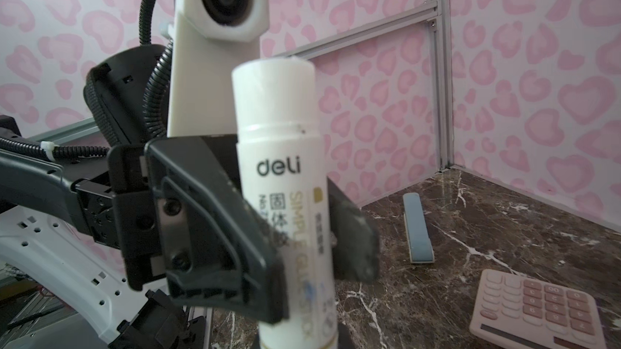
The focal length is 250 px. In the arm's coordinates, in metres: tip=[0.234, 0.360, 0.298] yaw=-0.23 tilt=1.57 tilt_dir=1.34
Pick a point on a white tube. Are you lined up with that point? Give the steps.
White tube: pixel (280, 141)
Spot straight below the gripper: (296, 321)
Offset right in the image ~ 0.016 m, ignoring height (the point only appears left of the landing spot because of the viewpoint)
Offset up in the image ~ -0.003 m
Image right, in the arm's axes = (cos(yaw), sin(yaw)) = (cos(-0.23), sin(-0.23)) = (0.974, -0.228)
Image up, in the arm's axes = (-sin(yaw), cos(yaw)) = (0.228, 0.974)
Move = offset right * image right + offset up * image up = 0.016 * (0.974, -0.228) + (-0.003) * (0.228, 0.974) = (0.015, -0.007) m
Target = tip + move = (0.234, 0.360) + (0.015, -0.007) = (0.249, 0.353) m
Length of the move = sqrt(0.015**2 + (-0.007)**2) = 0.017 m
Lined up (within 0.02 m)? 0.017 < 0.02, so yes
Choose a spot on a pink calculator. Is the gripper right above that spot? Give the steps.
Pink calculator: pixel (535, 317)
Spot straight below the gripper: (296, 321)
Offset right in the image ~ 0.235 m
Offset up in the image ~ 0.142 m
Image right, in the arm's axes = (cos(yaw), sin(yaw)) = (cos(-0.23), sin(-0.23)) = (0.974, -0.228)
Image up, in the arm's axes = (-sin(yaw), cos(yaw)) = (0.228, 0.974)
Move = offset right * image right + offset up * image up = 0.235 * (0.974, -0.228) + 0.142 * (0.228, 0.974) = (0.261, 0.085) m
Target = tip + move = (0.234, 0.360) + (0.261, 0.085) = (0.495, 0.445) m
Length of the move = sqrt(0.261**2 + 0.085**2) = 0.274 m
Lined up (within 0.02 m)? 0.274 >= 0.02, so no
